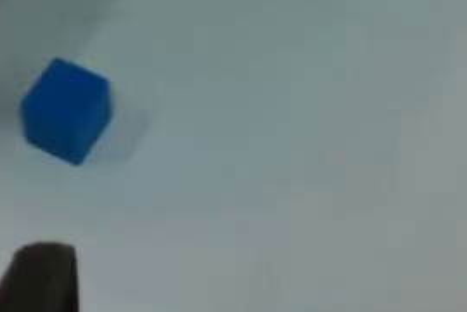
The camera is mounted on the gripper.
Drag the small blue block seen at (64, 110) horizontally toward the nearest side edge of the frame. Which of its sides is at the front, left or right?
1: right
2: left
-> 2
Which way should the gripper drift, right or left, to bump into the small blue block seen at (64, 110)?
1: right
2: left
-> 2
